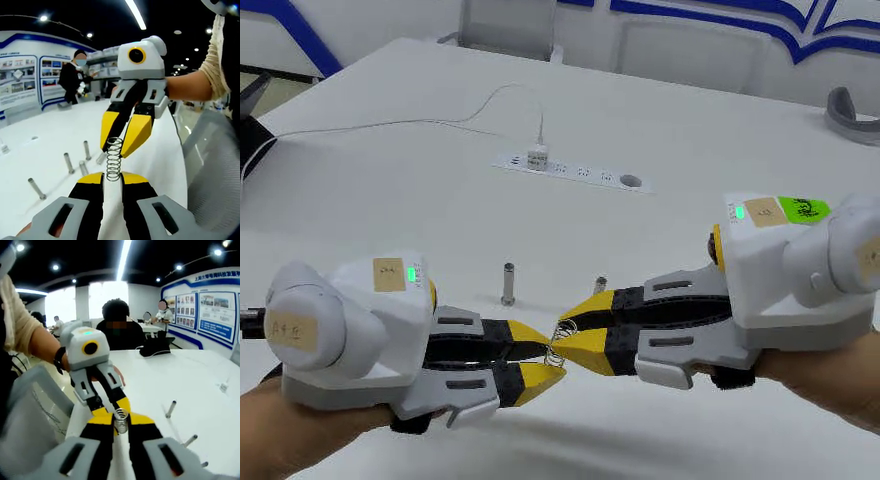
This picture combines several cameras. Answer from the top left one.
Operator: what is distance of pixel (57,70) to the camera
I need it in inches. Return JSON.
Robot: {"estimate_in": 80}
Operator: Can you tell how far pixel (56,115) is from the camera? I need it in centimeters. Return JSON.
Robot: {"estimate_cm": 79}
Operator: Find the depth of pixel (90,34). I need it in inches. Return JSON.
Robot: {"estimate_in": 85}
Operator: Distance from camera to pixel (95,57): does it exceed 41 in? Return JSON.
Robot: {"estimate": true}
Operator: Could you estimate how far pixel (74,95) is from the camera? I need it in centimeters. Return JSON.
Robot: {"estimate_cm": 143}
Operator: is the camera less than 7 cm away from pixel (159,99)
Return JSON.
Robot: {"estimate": false}
